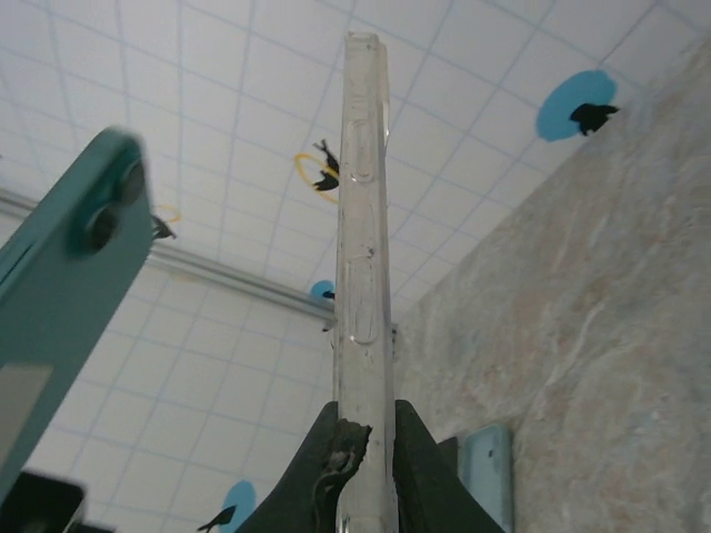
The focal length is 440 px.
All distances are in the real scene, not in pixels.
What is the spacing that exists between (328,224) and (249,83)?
0.812 ft

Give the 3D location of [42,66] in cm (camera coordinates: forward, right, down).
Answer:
(53.5, -39.4, -25.0)

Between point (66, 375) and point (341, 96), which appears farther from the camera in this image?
point (341, 96)

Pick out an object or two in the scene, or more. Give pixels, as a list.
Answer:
- clear phone case [366, 267]

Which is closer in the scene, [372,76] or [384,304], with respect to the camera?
[384,304]

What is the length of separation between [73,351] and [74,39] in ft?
1.700

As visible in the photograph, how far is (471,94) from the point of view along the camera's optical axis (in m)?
0.461

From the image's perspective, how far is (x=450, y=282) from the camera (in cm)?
68.0

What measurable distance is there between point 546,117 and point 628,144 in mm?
98

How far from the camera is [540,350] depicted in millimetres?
411

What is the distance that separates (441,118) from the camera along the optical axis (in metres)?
0.492

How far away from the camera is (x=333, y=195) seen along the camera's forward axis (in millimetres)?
631

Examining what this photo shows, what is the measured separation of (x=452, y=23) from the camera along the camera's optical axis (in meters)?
0.407

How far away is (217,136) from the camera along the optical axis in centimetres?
57.8

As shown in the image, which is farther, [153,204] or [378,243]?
[153,204]

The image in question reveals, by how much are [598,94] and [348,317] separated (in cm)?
45.7

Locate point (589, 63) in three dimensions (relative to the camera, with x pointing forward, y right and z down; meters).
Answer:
(0.410, 0.219, -0.194)

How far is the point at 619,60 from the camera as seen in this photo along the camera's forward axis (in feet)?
1.319
